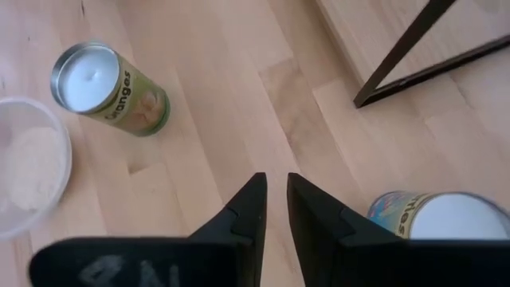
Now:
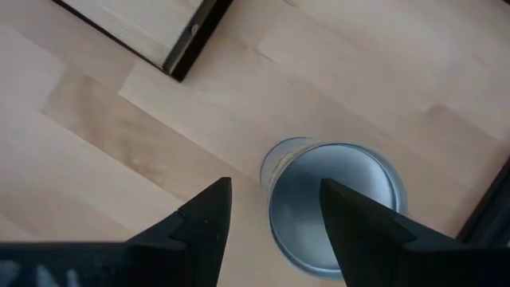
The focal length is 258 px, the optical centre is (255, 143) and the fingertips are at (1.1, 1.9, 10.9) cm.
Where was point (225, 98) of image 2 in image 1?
[380, 136]
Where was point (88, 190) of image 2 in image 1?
[252, 135]
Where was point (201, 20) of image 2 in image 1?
[406, 80]
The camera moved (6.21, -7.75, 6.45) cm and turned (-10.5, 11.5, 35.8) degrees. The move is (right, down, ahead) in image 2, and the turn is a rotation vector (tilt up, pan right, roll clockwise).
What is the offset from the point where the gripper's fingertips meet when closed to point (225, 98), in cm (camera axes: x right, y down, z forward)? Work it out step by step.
Match in image 1: (380, 136)
Lens distortion: small
Without the rotation = (380, 136) rotated by (10.5, -11.5, -35.8) degrees = (287, 37)
Shift in x = 287 - 225 = 62 px
Pixels from centre = 287 - 255 = 32 px
Depth = (focal length · move right - pixels from centre · move ahead) / shift = (258 · 6.21 - 32 · 6.45) / 62 = (1602.18 - 206.4) / 62 = 1395.78 / 62 = 22.5 cm
Right of the camera = (x - centre x) · depth / focal length = (225 - 255) · 22.5 / 258 = -2.6 cm
Down from the camera = (y - centre y) · depth / focal length = (98 - 143) · 22.5 / 258 = -3.9 cm
Offset = (right, down, depth) - fingertips = (-2.6, -3.9, 22.5) - (1.1, 1.9, 10.9) = (-3.7, -5.8, 11.6) cm
Between the fingers? no
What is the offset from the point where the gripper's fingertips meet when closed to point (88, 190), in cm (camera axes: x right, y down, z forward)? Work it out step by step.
Match in image 1: (252, 135)
Lens distortion: small
Without the rotation = (252, 135) rotated by (10.5, -11.5, -35.8) degrees = (183, 109)
Shift in x = 183 - 88 = 95 px
Pixels from centre = 183 - 255 = -72 px
Depth = (focal length · move right - pixels from centre · move ahead) / shift = (258 · 6.21 - (-72) · 6.45) / 95 = (1602.18 - (-464.4)) / 95 = 2066.58 / 95 = 21.8 cm
Right of the camera ≈ -14.3 cm
Down from the camera ≈ 4.0 cm
Offset = (right, down, depth) - fingertips = (-14.3, 4.0, 21.8) - (1.1, 1.9, 10.9) = (-15.4, 2.1, 10.9) cm
Between the fingers? no
